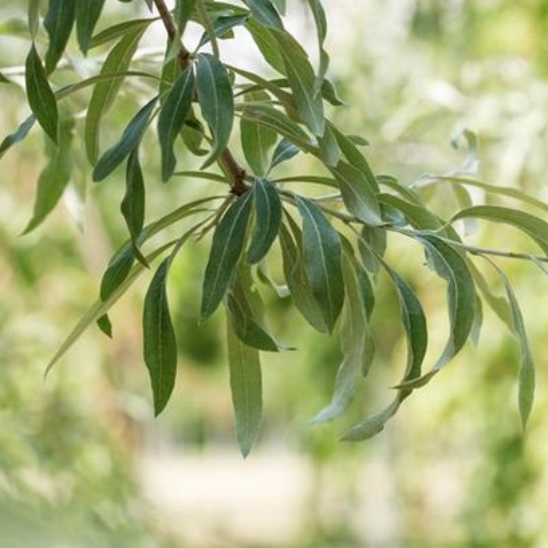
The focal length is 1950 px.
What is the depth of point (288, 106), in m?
0.864
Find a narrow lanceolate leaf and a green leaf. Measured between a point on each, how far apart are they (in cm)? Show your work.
Narrow lanceolate leaf: pixel (412, 359), depth ≈ 82.3 cm
Green leaf: pixel (349, 349), depth ≈ 86.0 cm
Offset across the image ≈ 2.5 cm
Depth offset = 86.0 − 82.3 = 3.7 cm
Distance = √(offset across the image² + depth offset²) = √(2.5² + 3.7²) = 4.5 cm
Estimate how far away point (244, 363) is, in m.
0.883
